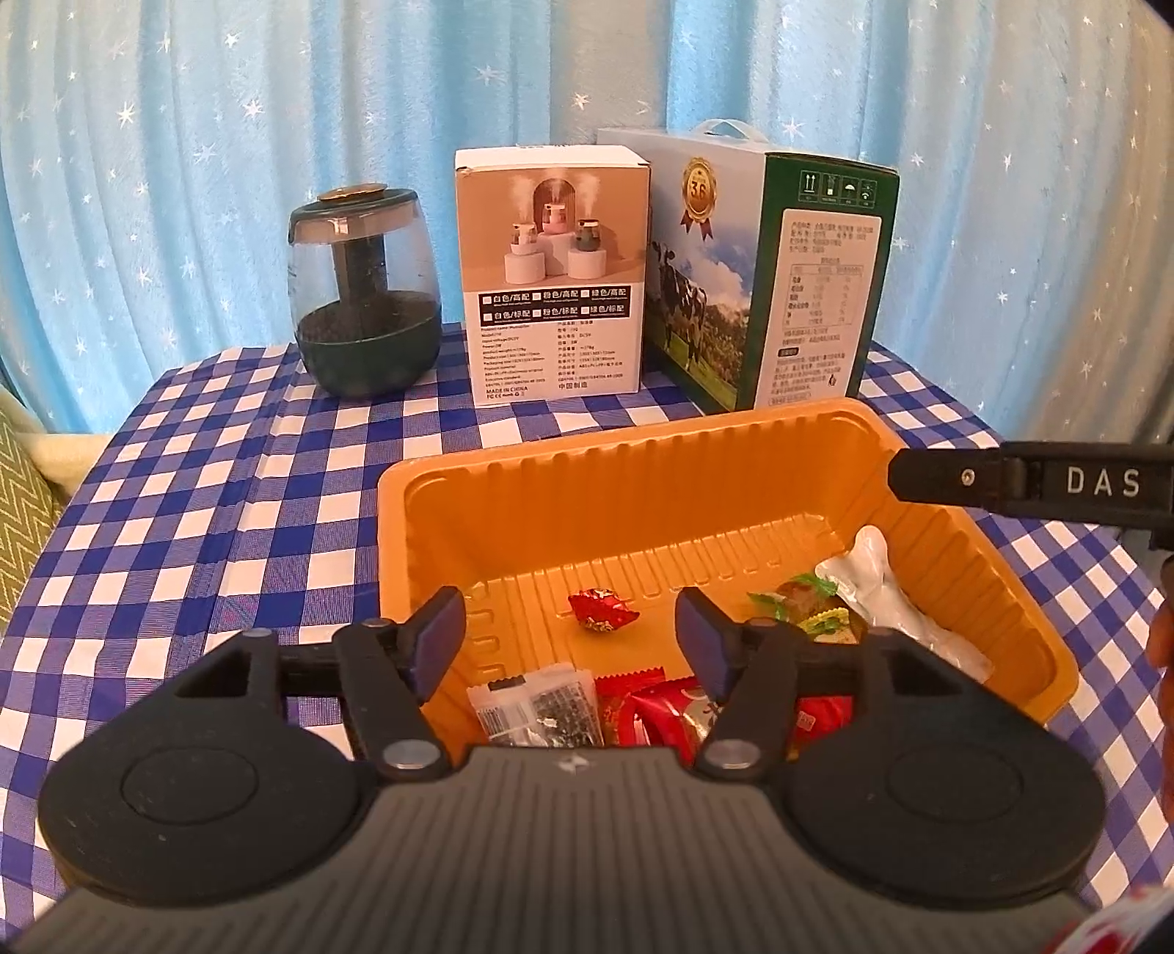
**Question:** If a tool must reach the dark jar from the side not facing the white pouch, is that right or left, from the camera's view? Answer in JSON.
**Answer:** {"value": "left"}

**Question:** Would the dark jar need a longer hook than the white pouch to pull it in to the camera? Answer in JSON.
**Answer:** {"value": "yes"}

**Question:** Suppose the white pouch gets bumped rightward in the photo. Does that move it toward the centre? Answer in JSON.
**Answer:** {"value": "no"}

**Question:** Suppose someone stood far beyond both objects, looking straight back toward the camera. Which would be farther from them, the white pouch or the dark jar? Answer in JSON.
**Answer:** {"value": "the white pouch"}

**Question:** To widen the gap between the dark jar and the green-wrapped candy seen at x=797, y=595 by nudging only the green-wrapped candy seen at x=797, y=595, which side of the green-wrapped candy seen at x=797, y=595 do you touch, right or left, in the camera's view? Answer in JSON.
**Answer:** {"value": "left"}

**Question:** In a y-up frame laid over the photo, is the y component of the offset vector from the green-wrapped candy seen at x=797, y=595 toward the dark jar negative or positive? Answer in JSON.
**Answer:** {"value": "positive"}

